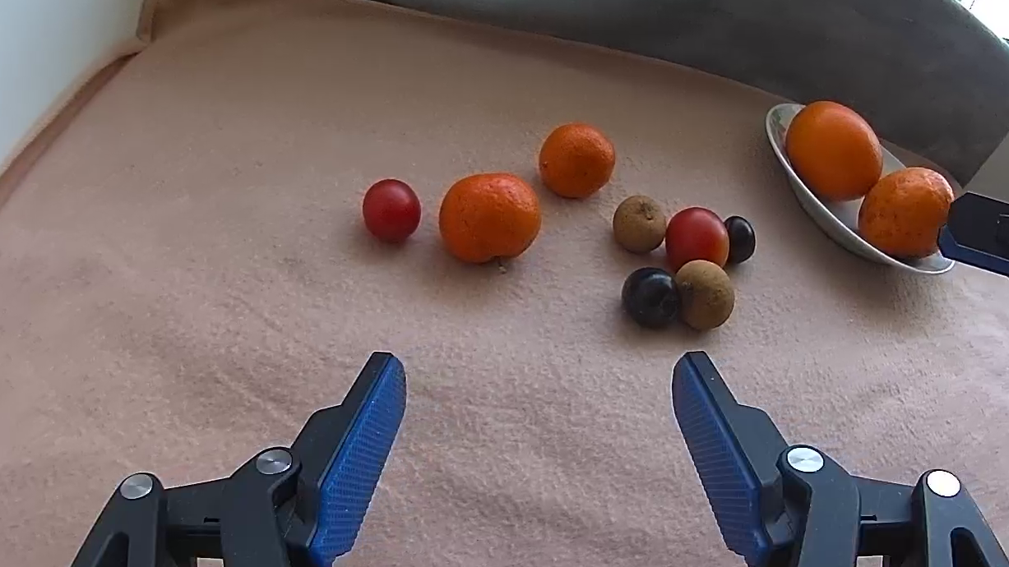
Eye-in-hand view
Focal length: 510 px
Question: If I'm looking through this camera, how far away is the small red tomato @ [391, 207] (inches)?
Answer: Roughly 7.5 inches.

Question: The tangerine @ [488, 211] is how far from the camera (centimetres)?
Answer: 18.8 centimetres from the camera.

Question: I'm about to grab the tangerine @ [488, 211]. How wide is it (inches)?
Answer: Around 1.5 inches, I'd say.

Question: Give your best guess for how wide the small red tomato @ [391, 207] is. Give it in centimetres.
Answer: Something like 2.3 centimetres.

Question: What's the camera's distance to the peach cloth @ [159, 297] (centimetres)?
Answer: 14.5 centimetres or so.

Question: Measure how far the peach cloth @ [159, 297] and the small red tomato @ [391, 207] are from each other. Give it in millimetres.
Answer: They're about 99 millimetres apart.

